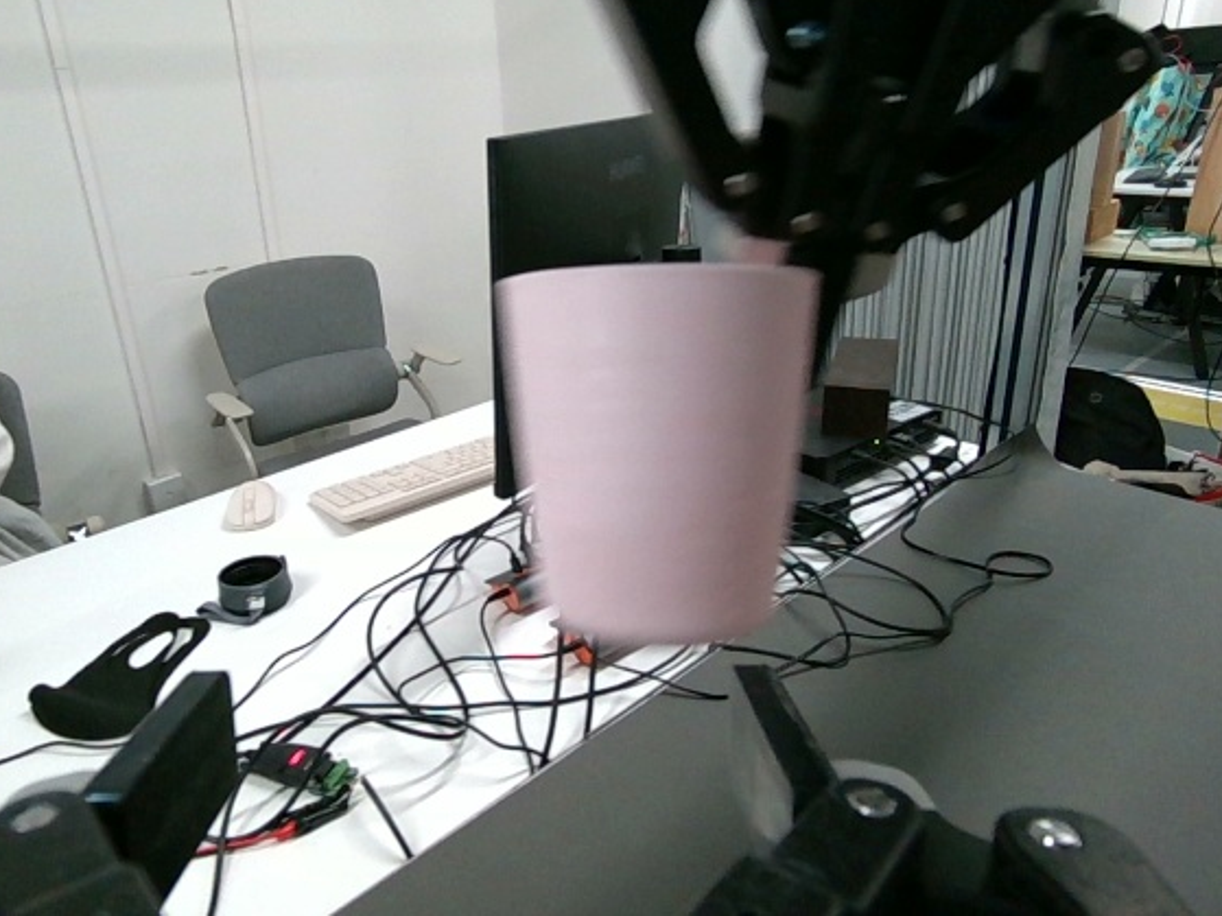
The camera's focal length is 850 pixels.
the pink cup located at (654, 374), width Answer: 6.2 cm.
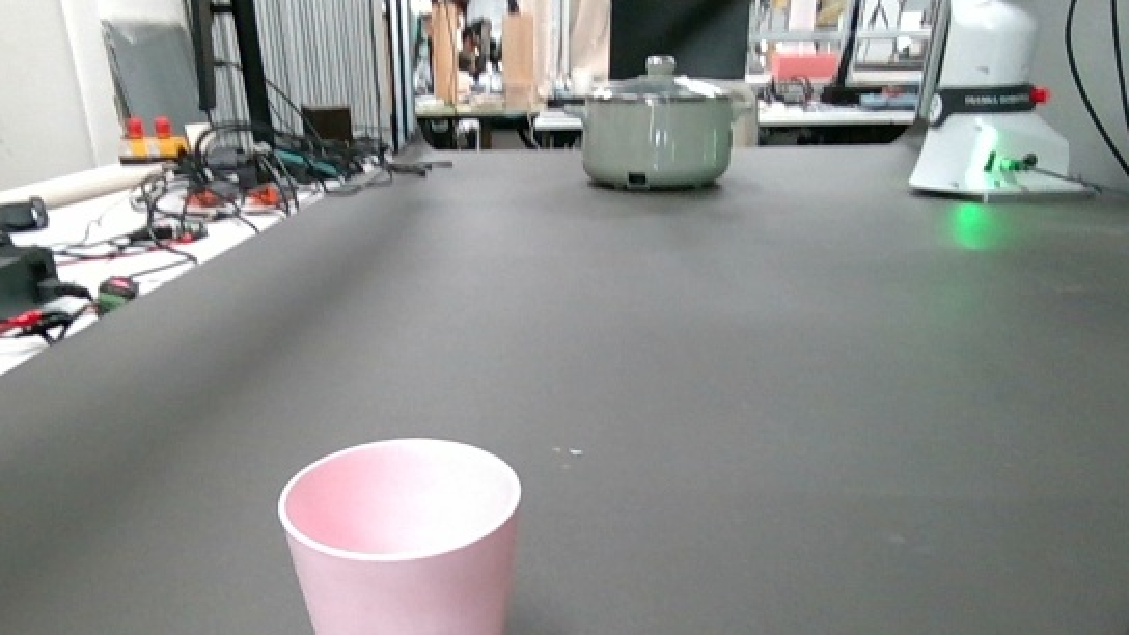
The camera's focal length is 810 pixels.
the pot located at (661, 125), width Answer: 23.4 cm.
